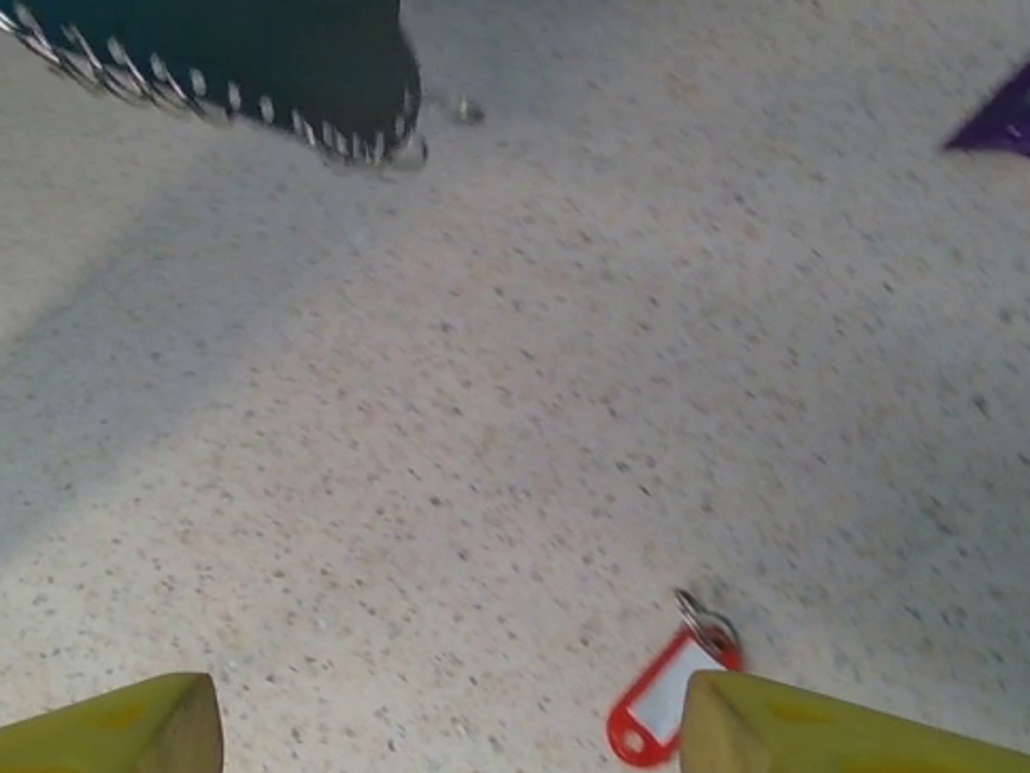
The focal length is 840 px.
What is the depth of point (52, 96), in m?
0.55
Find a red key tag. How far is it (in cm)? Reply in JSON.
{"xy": [643, 720], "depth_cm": 25.3}
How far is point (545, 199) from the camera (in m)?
0.35
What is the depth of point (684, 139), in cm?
33.5
